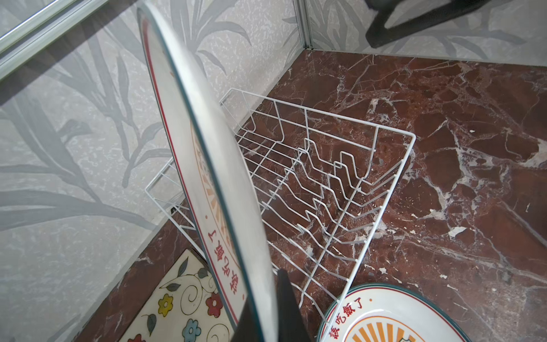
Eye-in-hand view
Subtracting the depth of pixel (x=482, y=303) from that of pixel (x=136, y=111) gives 165 mm.
Relative to the camera, pixel (x=98, y=114) sits at a depth of 387 mm.
By my estimate, pixel (x=428, y=213) is 341 mm from the camera.
In terms of distance to the camera, between pixel (x=293, y=243) and pixel (x=277, y=171) the larger belongs to pixel (x=277, y=171).
The distance from the camera to pixel (x=412, y=47) is 577 mm.
Pixel (x=98, y=114) lies at a distance from pixel (x=482, y=303) of about 714 mm.
The distance from pixel (x=136, y=111) to pixel (x=277, y=171) is 349 mm.
